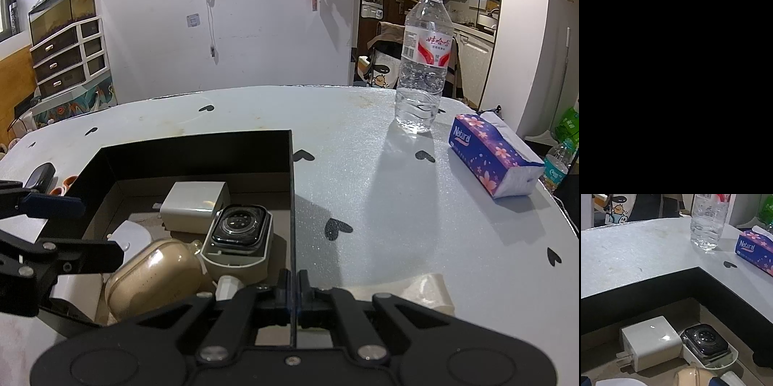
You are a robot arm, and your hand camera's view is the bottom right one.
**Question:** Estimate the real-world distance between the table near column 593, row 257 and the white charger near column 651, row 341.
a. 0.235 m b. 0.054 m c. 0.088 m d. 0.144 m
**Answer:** a

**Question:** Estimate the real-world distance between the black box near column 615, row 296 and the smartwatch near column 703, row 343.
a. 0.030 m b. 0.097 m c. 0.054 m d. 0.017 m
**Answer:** b

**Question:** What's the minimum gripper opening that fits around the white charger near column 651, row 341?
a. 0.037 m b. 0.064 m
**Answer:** b

